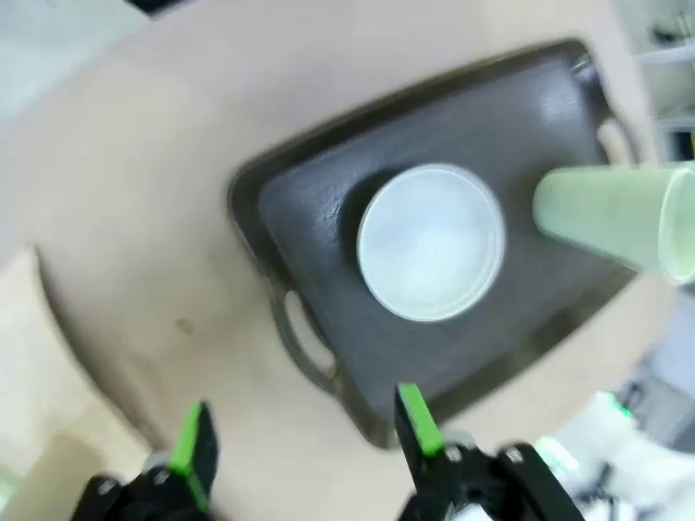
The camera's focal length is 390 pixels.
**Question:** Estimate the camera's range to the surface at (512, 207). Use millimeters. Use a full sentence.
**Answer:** From the lens, the surface at (512, 207) is about 341 millimetres away.

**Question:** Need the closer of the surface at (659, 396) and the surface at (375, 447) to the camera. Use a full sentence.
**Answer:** From the camera's viewpoint, the closer of the surface at (659, 396) and the surface at (375, 447) is the surface at (375, 447).

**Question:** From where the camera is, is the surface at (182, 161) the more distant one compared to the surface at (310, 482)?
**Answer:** no

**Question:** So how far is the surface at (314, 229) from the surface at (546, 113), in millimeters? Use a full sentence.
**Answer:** Measured point to point, the surface at (314, 229) and the surface at (546, 113) are 255 millimetres apart.

